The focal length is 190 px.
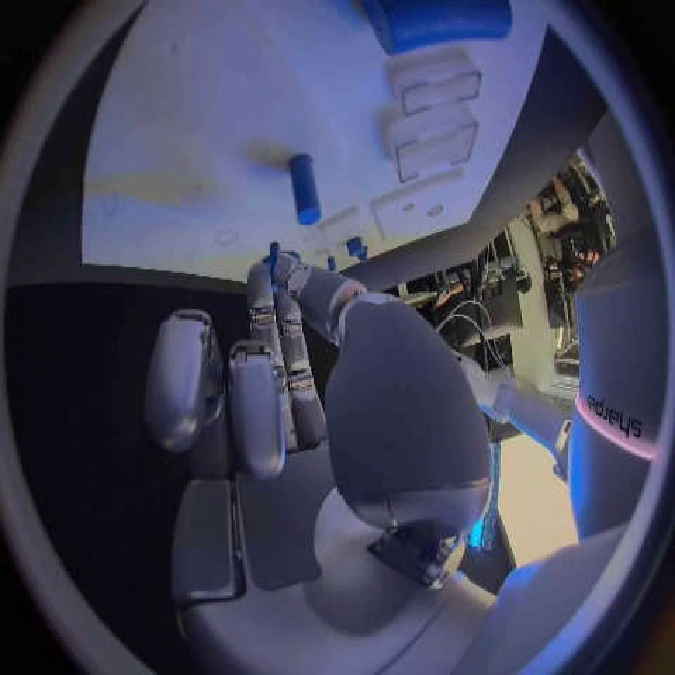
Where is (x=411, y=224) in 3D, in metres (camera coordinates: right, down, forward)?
(0.117, -0.134, 0.249)

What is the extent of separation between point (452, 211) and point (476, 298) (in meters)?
0.65

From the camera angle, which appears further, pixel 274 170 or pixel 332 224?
pixel 332 224

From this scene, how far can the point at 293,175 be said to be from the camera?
0.11 metres

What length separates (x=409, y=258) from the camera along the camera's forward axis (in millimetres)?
429

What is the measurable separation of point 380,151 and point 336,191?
0.05m

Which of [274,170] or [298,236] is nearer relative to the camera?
[274,170]

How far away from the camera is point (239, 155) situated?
0.316 feet

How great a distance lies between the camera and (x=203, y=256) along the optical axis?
187 mm

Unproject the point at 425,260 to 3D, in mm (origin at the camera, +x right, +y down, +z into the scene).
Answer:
(263, -173, 486)

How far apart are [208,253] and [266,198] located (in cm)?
9.8

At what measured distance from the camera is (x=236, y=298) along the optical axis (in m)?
0.36

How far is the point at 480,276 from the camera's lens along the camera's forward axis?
64.9 cm

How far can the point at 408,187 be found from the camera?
0.561ft

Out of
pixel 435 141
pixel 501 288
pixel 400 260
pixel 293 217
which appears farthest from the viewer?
pixel 501 288

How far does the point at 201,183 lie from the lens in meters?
0.10

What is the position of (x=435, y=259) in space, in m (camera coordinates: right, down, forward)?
(0.303, -0.183, 0.495)

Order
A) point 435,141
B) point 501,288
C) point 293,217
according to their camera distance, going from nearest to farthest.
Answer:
point 435,141 < point 293,217 < point 501,288

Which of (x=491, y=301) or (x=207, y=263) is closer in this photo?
(x=207, y=263)

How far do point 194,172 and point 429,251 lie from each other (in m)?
0.47

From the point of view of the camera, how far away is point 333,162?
0.422ft

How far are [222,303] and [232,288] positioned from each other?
0.03 meters

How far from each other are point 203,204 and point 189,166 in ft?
0.12
